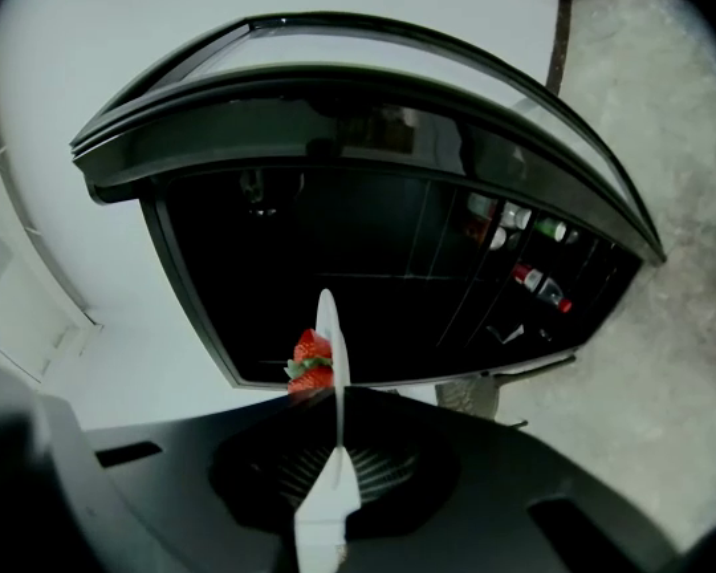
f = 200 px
Question: Using depth, how far is point (255,382) from the strawberries at (309,358)? Roughly is fine.
Answer: Approx. 24 cm

Question: How far would I have to move to get from point (387,231) to point (300,373) in a straight line? Roughly is fine.
Answer: Approx. 40 cm

Question: Are the camera and the strawberries at (309,358) separated by more than 6 cm? (yes/no)
Answer: Yes

Question: i need the depth for point (255,382)
Roughly is fine.
Answer: Approx. 29 cm

Question: Find the distance between point (431,189) and the camera. Roughly is fine.
Answer: Approx. 41 cm

Question: How far away does point (302,365) sit from the point where this was shot? Roughly is fine.
Answer: Approx. 14 cm

Question: Which one is more distant from the lens: point (387,231) or point (211,338)?
Answer: Point (387,231)

Question: When you look at this picture and think about how far things are from the camera, which would you say is nearer, point (397,182) or point (300,373)?
Answer: Point (300,373)

